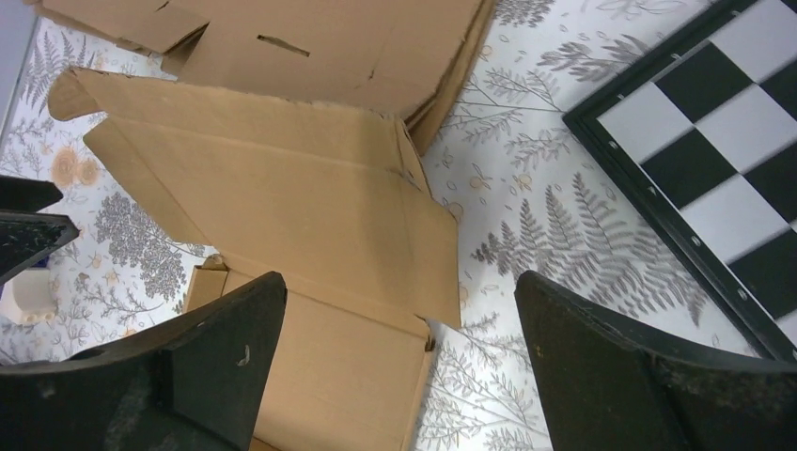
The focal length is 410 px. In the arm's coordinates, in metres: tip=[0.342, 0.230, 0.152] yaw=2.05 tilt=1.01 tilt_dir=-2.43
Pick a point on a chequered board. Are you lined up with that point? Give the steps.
Chequered board: pixel (715, 141)
Where the gripper would land, going straight down: (457, 275)
Offset right in the image ≈ 0.142 m
Offset up in the image ≈ 0.073 m
Image right, in the arm's axes = (cos(yaw), sin(yaw)) = (cos(2.05), sin(2.05)) = (-0.461, 0.887)
Image up, in the arm's axes = (-sin(yaw), cos(yaw)) = (-0.887, -0.461)
Move = offset right × image right + offset up × image up = 0.142 × (-0.461, 0.887) + 0.073 × (-0.887, -0.461) = (-0.130, 0.092) m
Goal = tip + move = (0.342, 0.230) + (-0.130, 0.092) = (0.212, 0.322) m
Length of the move = √((-0.130)² + 0.092²) = 0.159 m
Lined up (within 0.02 m)? 0.159 ≥ 0.02, so no
